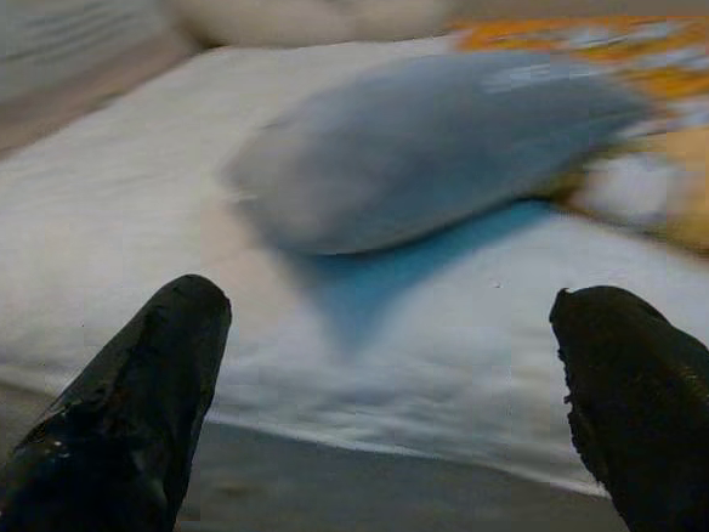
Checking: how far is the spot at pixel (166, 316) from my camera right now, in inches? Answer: 3.2 in
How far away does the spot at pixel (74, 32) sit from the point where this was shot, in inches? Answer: 37.9 in
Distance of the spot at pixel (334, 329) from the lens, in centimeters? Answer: 42.5 cm
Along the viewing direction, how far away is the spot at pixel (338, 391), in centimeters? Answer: 39.9 cm
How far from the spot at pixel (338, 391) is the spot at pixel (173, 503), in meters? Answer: 0.336 m
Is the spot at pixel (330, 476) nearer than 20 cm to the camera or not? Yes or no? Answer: no
